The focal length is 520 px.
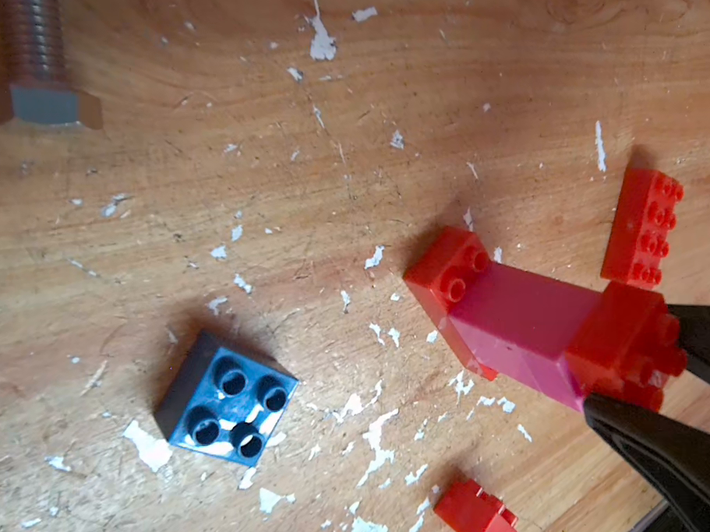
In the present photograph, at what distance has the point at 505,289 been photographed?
21.1 cm

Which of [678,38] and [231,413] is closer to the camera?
[231,413]

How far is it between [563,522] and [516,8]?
300 mm

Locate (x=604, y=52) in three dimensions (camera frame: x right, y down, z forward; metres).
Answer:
(0.133, -0.106, 0.270)

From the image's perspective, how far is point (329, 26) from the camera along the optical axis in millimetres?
189

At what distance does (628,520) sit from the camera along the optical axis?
0.39 metres

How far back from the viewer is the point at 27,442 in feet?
0.54

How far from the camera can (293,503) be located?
21.5 centimetres

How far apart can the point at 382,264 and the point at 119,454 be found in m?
0.11

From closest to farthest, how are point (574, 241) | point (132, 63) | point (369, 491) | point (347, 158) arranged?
1. point (132, 63)
2. point (347, 158)
3. point (369, 491)
4. point (574, 241)

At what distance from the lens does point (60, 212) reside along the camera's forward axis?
159 mm

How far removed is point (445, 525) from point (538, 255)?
0.14 metres

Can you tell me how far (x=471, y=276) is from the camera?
22.1 cm

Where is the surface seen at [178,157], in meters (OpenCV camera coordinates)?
(-0.053, -0.031, 0.172)

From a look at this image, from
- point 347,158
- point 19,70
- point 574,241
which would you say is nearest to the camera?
point 19,70

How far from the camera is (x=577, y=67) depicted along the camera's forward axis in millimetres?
261

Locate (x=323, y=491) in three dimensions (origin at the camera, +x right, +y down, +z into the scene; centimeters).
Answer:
(-1.3, 9.1, 22.3)

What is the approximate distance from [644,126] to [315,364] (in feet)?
0.79

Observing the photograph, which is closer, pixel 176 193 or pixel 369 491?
pixel 176 193

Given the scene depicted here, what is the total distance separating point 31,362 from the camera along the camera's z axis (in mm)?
161

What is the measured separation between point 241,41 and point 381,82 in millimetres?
54

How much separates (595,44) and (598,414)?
0.18m

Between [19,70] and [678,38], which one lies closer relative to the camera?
[19,70]
